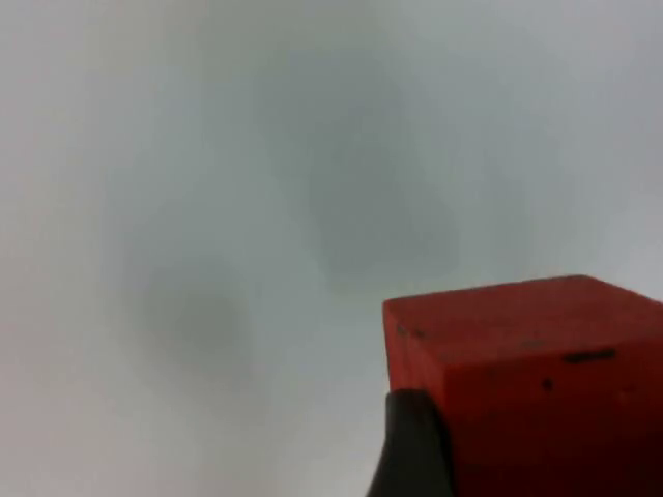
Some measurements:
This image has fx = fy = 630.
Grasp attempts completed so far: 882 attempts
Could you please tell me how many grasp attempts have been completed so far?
So far, 882 attempts have been completed.
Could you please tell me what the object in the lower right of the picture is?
A red block
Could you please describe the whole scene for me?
A red block with a few dark marks sits in the lower right corner, with a dark shape along its lower left edge. The rest of the view is a plain, pale grey surface with soft, blurry shadows.
Is the spot at x=634, y=356 more distant from the camera than 5 cm?
yes
How far into the scene is the spot at x=197, y=311, counting from the camera? Answer in cm.
22.8 cm
Is the spot at x=309, y=249 or is the red block @ x=524, y=374 the farther one from the camera?
the spot at x=309, y=249
What's the z-distance of the spot at x=35, y=124 from the camera? Answer in cm.
22.2 cm
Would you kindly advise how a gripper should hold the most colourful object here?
Gently, by opposite flat sides
